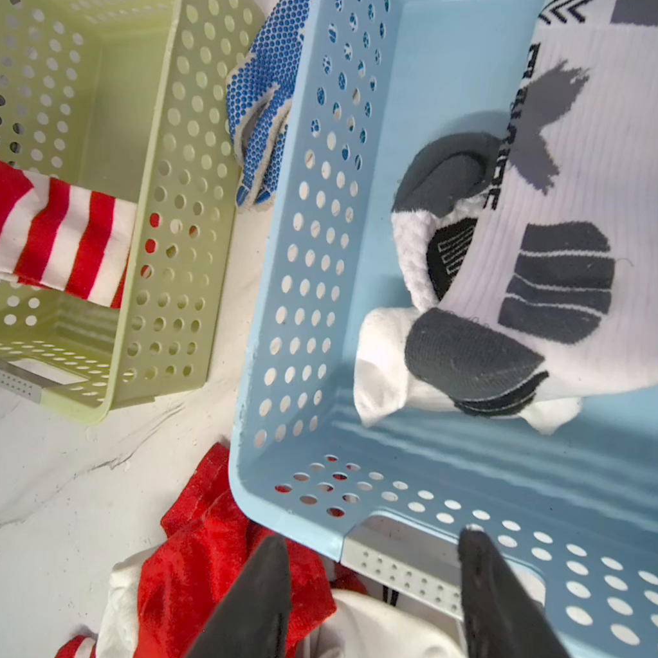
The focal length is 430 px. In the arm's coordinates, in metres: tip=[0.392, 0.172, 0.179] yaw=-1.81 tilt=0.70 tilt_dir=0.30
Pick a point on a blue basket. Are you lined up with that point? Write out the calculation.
Blue basket: at (314, 281)
Going straight down, the gripper lands at: (487, 444)
Error right in the picture ≈ -0.083 m
Error up in the picture ≈ 0.083 m
Picture right, in the arm's axes = (cos(yaw), sin(yaw)) = (cos(-1.81), sin(-1.81)) = (-0.237, -0.972)
Picture up, in the arm's axes = (-sin(yaw), cos(yaw)) = (0.972, -0.237)
Move = error right × picture right + error up × picture up = -0.083 × (-0.237, -0.972) + 0.083 × (0.972, -0.237) = (0.100, 0.061) m
Goal = tip + move = (0.392, 0.172) + (0.100, 0.061) = (0.492, 0.233) m
Length of the move = √(0.100² + 0.061²) = 0.117 m
Lined up (within 0.02 m)? 0.117 ≥ 0.02, so no
